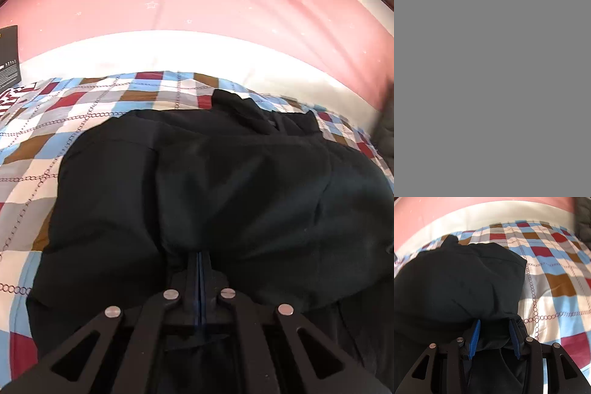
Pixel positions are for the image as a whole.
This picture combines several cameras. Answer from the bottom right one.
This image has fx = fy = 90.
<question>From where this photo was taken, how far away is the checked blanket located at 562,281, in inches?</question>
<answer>6.7</answer>
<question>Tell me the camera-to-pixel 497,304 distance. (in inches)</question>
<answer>4.7</answer>
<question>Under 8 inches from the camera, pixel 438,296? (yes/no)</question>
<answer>yes</answer>
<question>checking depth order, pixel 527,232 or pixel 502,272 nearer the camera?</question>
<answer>pixel 502,272</answer>
